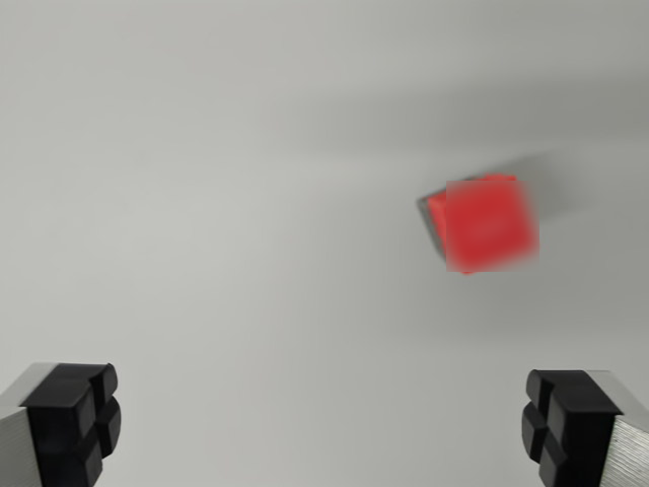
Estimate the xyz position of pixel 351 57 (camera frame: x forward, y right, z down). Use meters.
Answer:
(0.443, 0.016, -0.162)

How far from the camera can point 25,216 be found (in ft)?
1.560

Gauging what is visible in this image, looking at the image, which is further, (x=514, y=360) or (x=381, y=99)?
(x=514, y=360)

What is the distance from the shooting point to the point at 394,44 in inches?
17.33

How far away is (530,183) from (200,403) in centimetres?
37.2

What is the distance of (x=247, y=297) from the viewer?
0.483m

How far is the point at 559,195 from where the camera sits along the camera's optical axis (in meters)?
0.458

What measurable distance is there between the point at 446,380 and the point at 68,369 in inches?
17.05

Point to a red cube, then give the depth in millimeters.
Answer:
(489,223), 358 millimeters

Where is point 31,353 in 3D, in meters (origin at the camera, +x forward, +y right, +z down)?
(0.497, -0.289, 0.104)

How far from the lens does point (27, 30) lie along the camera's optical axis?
0.448 metres

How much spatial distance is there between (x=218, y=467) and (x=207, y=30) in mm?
410

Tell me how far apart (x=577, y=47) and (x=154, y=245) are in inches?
16.10

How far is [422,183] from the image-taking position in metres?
0.460

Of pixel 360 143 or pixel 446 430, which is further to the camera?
pixel 446 430

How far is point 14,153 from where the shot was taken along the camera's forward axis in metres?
0.466

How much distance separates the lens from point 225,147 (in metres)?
0.460
